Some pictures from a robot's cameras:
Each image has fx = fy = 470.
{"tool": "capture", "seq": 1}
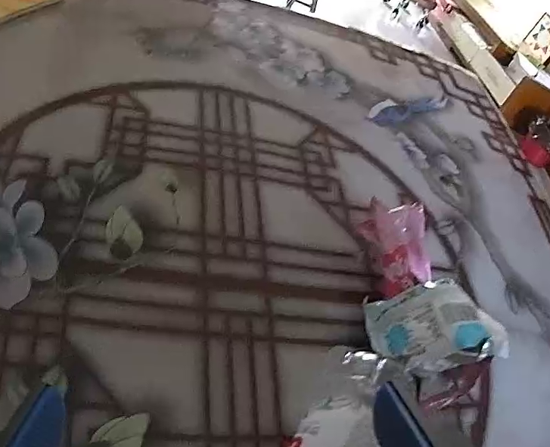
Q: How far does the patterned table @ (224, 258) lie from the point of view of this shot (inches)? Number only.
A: 12.4
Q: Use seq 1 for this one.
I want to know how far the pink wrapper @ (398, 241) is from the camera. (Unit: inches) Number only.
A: 13.3
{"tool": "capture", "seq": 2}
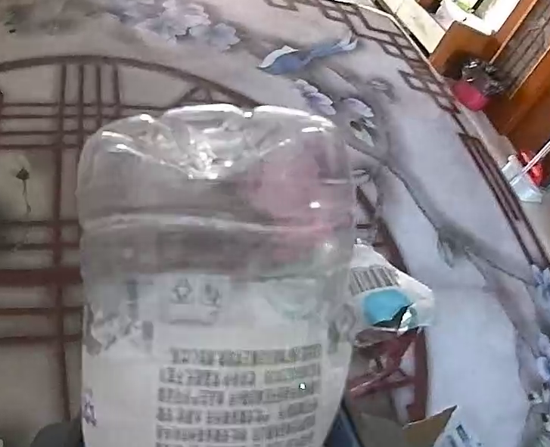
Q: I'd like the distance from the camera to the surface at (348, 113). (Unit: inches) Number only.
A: 17.5
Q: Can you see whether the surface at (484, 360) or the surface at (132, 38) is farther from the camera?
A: surface at (132, 38)
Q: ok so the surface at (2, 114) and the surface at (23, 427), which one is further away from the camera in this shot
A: surface at (2, 114)
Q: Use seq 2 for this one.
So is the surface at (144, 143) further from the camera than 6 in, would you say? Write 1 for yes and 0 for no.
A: 0
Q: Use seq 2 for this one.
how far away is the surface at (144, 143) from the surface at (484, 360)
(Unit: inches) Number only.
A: 12.9
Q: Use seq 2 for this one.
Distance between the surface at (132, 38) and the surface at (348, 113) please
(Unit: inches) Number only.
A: 8.6
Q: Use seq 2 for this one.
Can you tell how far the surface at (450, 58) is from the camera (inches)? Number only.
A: 100.1
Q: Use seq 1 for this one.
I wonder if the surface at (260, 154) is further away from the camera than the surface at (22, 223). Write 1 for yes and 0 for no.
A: 1
